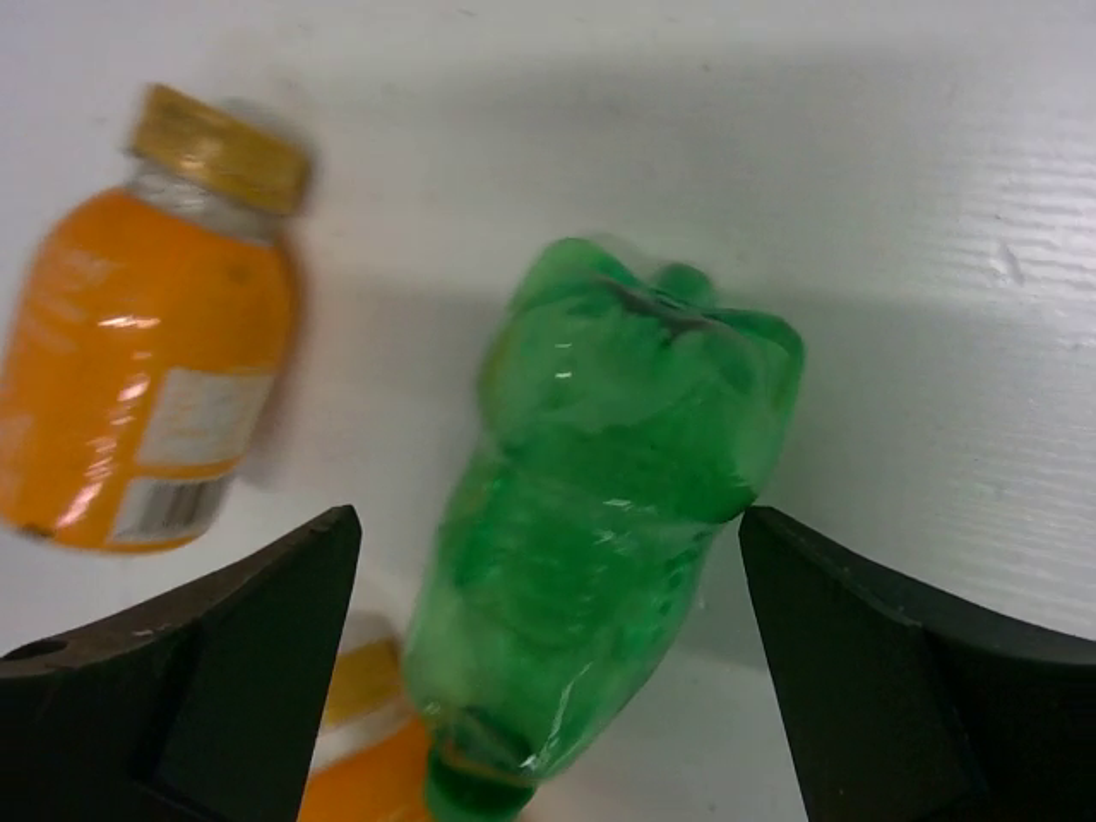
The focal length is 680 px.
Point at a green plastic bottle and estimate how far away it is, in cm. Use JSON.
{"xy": [600, 512], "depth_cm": 12.3}
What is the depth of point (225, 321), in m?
0.175
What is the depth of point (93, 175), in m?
0.234
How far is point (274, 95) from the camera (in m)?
0.193
